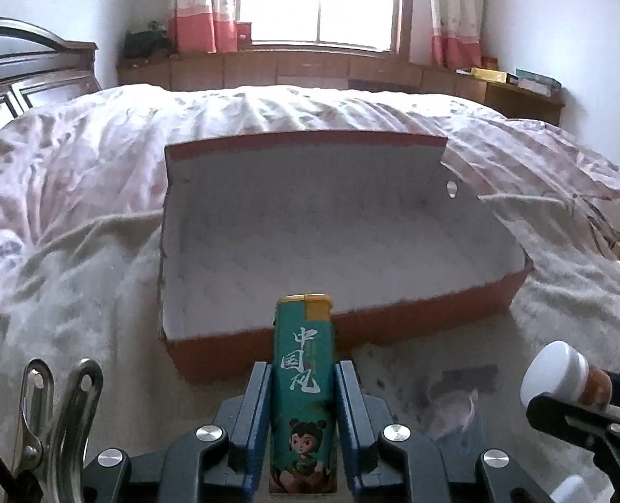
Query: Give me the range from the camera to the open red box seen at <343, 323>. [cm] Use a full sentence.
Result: The camera's distance to the open red box seen at <343, 323> comes out to 18.1 cm.
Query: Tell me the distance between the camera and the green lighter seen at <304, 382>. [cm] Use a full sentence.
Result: From the lens, the green lighter seen at <304, 382> is about 10.6 cm away.
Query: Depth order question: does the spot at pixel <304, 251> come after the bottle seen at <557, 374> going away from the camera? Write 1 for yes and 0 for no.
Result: 1
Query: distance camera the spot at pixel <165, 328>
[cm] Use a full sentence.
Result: The depth of the spot at pixel <165, 328> is 16.4 cm.
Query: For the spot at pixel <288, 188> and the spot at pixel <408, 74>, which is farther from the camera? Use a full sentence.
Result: Comparing the spot at pixel <288, 188> with the spot at pixel <408, 74>, the object at greater depth is the spot at pixel <408, 74>.
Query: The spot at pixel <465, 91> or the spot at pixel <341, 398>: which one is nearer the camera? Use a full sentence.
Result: For the spot at pixel <465, 91> versus the spot at pixel <341, 398>, closer to the camera is the spot at pixel <341, 398>.
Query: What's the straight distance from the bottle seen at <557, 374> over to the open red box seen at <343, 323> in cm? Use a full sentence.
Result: A string stretched from the bottle seen at <557, 374> to the open red box seen at <343, 323> would measure 12.0 cm.
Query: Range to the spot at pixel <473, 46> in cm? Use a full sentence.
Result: The estimated depth of the spot at pixel <473, 46> from the camera is 221.2 cm.
